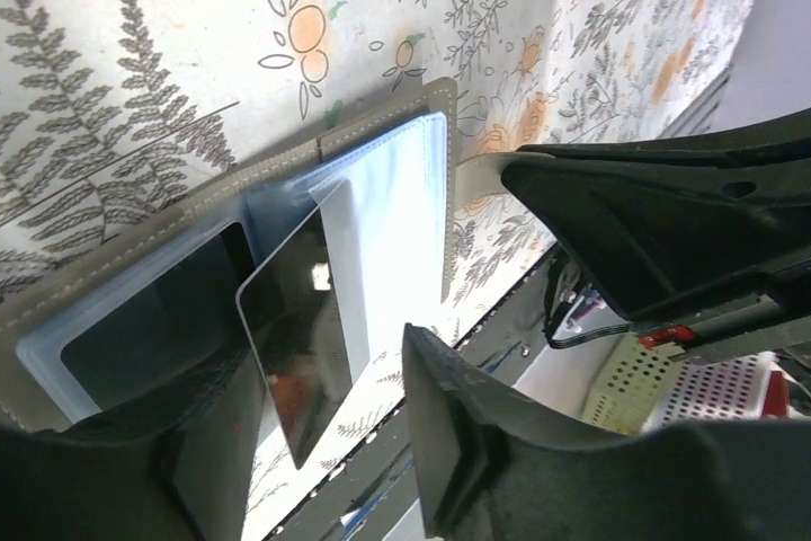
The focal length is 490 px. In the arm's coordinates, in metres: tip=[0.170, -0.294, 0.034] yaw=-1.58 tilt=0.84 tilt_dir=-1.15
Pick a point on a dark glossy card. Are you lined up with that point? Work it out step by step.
Dark glossy card: at (297, 339)
Going straight down, the gripper lands at: (313, 322)
Offset right in the picture ≈ -0.008 m
Offset up in the picture ≈ -0.002 m
Picture right, in the arm's axes = (cos(yaw), sin(yaw)) = (cos(-1.58), sin(-1.58)) = (-0.009, -1.000)
Picture up, in the arm's axes = (-sin(yaw), cos(yaw)) = (1.000, -0.009)
Move = offset right × picture right + offset up × picture up = -0.008 × (-0.009, -1.000) + (-0.002) × (1.000, -0.009) = (-0.002, 0.008) m
Target = tip + move = (0.170, -0.294) + (-0.002, 0.008) = (0.168, -0.286) m
Distance to move = √((-0.002)² + 0.008²) = 0.008 m
Lined up (within 0.02 m)? 0.008 < 0.02, so yes
